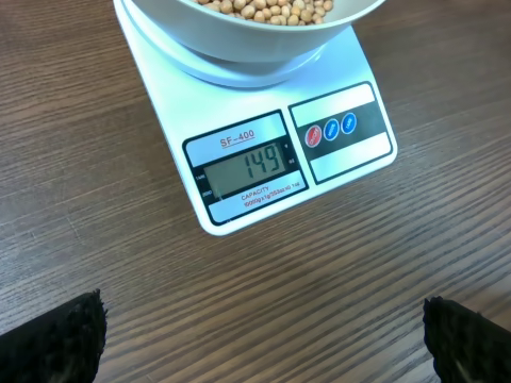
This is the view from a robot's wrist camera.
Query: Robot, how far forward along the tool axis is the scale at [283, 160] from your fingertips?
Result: 14.0 cm
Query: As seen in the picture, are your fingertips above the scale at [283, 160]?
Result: no
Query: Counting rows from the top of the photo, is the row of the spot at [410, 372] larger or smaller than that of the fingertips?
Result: larger
